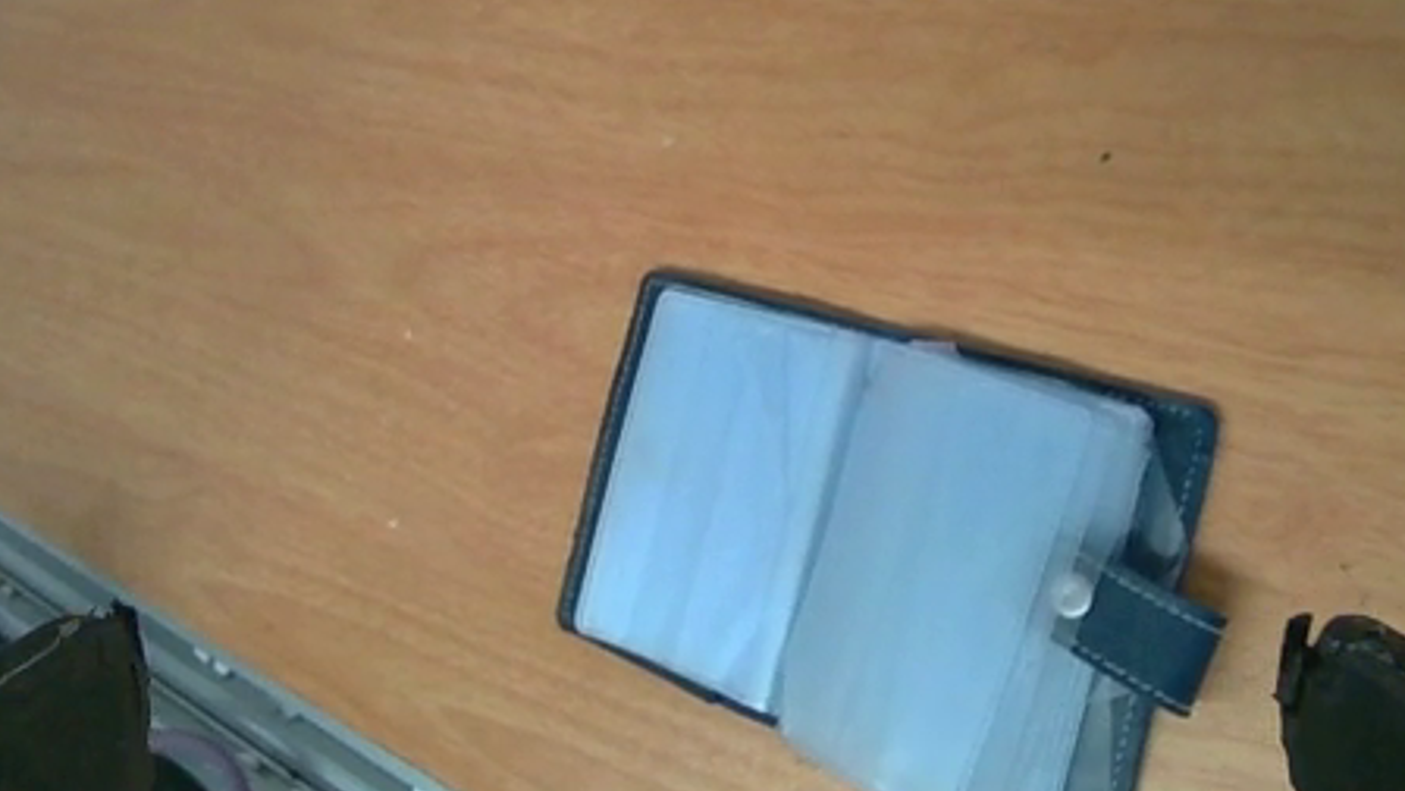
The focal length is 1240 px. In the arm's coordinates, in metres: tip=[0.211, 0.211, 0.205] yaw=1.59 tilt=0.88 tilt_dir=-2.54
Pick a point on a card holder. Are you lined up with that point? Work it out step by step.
Card holder: at (1127, 623)
Where the gripper would land if lowered vertically: (1241, 603)
Offset right in the image ≈ -0.018 m
Offset up in the image ≈ -0.004 m
Image right, in the arm's axes = (cos(yaw), sin(yaw)) = (cos(1.59), sin(1.59)) = (-0.019, 1.000)
Image up, in the arm's axes = (-sin(yaw), cos(yaw)) = (-1.000, -0.019)
Move = offset right × image right + offset up × image up = -0.018 × (-0.019, 1.000) + (-0.004) × (-1.000, -0.019) = (0.004, -0.018) m
New position = tip + move = (0.211, 0.211) + (0.004, -0.018) = (0.215, 0.193) m
Length of the move = √(0.004² + (-0.018)²) = 0.018 m
Lined up (within 0.02 m)? 0.018 < 0.02, so yes
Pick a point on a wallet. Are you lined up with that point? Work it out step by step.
Wallet: at (889, 538)
Where the gripper would land if lowered vertically: (1241, 603)
Offset right in the image ≈ -0.072 m
Offset up in the image ≈ 0.013 m
Image right, in the arm's axes = (cos(yaw), sin(yaw)) = (cos(1.59), sin(1.59)) = (-0.019, 1.000)
Image up, in the arm's axes = (-sin(yaw), cos(yaw)) = (-1.000, -0.019)
Move = offset right × image right + offset up × image up = -0.072 × (-0.019, 1.000) + 0.013 × (-1.000, -0.019) = (-0.012, -0.072) m
New position = tip + move = (0.211, 0.211) + (-0.012, -0.072) = (0.199, 0.139) m
Length of the move = √((-0.012)² + (-0.072)²) = 0.073 m
Lined up (within 0.02 m)? 0.073 ≥ 0.02, so no
